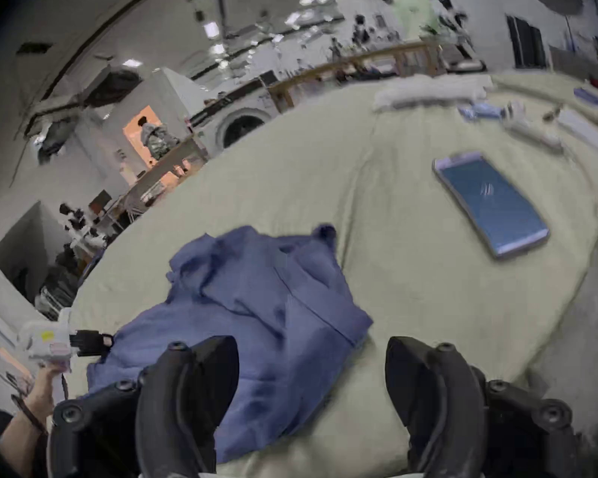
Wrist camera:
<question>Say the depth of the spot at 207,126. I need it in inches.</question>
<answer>50.7</answer>
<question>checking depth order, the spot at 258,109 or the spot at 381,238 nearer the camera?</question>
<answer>spot at 381,238</answer>
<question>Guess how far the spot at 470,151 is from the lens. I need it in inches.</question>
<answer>8.2</answer>
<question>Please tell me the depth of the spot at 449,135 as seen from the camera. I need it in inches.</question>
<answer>9.9</answer>
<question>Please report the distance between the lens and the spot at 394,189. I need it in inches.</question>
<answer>9.0</answer>
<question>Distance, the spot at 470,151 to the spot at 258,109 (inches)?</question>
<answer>58.0</answer>
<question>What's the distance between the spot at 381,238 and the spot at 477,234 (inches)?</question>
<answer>3.7</answer>
